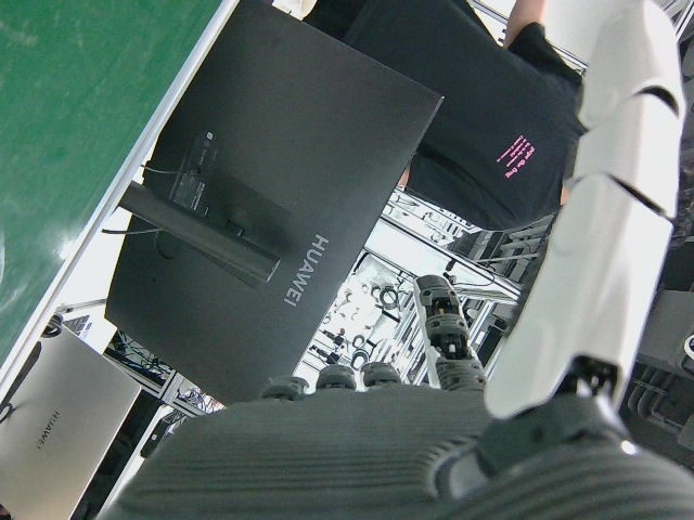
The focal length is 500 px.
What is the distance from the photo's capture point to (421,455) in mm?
77

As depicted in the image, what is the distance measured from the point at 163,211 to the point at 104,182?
34.9 cm

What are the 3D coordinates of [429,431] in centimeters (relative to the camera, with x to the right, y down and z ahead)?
(1.3, 2.8, 8.3)

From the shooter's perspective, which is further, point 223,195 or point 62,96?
point 223,195

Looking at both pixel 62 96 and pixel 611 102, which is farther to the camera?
pixel 62 96

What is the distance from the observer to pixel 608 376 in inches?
2.78

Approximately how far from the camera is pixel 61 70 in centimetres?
20.3

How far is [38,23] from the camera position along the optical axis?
7.14 inches

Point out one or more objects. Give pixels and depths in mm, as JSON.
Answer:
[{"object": "laptop lid", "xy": [45, 434], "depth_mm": 820}]

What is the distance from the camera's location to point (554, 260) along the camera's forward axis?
0.077 m

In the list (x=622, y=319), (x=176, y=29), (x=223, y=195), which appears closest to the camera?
(x=622, y=319)

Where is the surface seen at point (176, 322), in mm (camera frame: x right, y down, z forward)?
(-253, 86, 739)

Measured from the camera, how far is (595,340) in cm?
6.9

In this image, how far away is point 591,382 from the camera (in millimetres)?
69

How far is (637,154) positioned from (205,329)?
701 millimetres

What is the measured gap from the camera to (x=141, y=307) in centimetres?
75.7

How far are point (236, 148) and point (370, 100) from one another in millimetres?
187
